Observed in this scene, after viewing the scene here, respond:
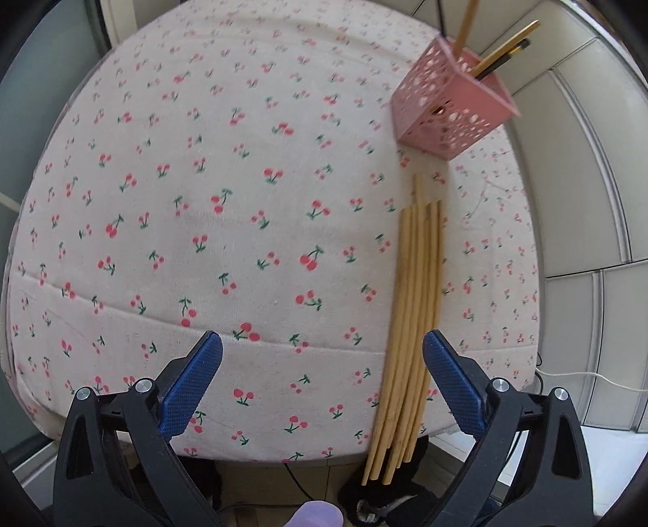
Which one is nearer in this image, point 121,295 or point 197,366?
point 197,366

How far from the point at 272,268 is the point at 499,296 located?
0.24 meters

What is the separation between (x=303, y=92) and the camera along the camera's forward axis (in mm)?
192

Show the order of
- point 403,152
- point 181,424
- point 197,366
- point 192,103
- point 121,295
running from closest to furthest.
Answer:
point 181,424 < point 197,366 < point 121,295 < point 192,103 < point 403,152

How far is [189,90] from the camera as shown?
16.2 centimetres

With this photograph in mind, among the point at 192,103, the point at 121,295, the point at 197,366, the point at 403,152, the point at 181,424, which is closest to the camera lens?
the point at 181,424

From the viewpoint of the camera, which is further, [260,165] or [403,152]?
[403,152]

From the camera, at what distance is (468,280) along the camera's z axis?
21.1 cm

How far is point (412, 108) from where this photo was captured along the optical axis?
7.14 inches

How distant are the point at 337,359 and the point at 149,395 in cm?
12.9

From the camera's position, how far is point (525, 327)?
233mm

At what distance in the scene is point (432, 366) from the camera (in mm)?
93

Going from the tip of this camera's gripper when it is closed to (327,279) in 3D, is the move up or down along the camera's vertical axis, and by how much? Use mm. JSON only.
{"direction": "up", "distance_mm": 25}

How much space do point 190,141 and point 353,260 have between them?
158mm

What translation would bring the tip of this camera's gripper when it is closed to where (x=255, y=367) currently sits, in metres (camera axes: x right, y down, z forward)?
(-0.045, 0.032, 0.020)

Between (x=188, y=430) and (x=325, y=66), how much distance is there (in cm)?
35.1

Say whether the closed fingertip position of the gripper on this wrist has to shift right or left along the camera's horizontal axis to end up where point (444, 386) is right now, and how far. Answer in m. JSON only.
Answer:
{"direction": "right", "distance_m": 0.047}

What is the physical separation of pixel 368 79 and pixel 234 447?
0.36 m

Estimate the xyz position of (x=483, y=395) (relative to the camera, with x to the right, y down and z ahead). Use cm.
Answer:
(5.2, 4.3, 6.1)

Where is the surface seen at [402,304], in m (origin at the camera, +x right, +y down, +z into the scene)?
(0.060, 0.030, 0.182)

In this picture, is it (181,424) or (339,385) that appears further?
(339,385)

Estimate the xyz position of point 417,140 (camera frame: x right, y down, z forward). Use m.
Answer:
(0.088, -0.117, 0.203)

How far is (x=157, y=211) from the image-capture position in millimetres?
145

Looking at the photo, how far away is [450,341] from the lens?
19.5cm

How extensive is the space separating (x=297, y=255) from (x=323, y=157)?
0.08 meters

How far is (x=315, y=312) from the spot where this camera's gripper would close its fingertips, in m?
0.04

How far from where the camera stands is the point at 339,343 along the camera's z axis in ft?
0.55
